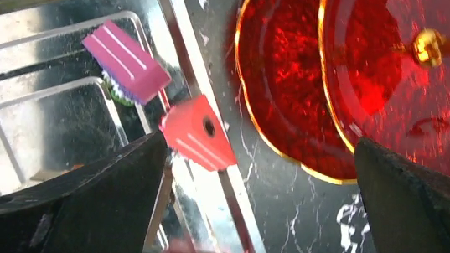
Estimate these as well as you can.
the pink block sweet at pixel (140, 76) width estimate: 3.0 cm
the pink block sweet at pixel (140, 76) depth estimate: 23.9 cm
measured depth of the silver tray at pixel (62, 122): 27.2 cm
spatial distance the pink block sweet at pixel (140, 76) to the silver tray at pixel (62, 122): 9.2 cm
